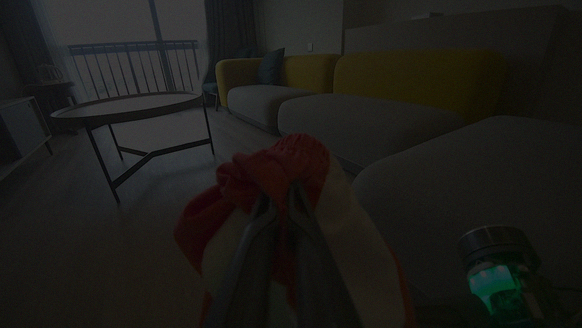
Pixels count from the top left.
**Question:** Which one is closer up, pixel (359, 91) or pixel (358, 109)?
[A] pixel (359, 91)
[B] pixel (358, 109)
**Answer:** B

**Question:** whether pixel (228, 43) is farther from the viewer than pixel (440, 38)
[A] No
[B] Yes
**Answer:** B

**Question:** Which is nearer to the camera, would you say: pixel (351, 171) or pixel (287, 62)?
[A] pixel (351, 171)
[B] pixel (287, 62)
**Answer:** A

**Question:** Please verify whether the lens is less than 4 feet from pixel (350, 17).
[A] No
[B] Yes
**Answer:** A

